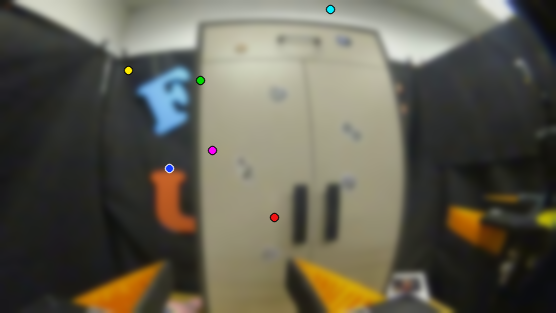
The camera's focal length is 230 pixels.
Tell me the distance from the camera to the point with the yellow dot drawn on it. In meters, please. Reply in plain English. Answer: Looking through the camera, the point with the yellow dot drawn on it is about 0.860 m away.
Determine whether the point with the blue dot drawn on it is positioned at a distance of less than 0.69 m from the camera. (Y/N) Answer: N.
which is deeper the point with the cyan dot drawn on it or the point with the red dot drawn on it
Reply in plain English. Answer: In this photo, of the point with the cyan dot drawn on it and the point with the red dot drawn on it, the more distant one is the point with the cyan dot drawn on it.
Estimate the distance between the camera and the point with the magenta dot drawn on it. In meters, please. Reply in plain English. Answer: The scene depth at the point with the magenta dot drawn on it is 0.461 m.
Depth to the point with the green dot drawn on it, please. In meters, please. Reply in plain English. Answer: Looking through the camera, the point with the green dot drawn on it is about 0.471 m away.
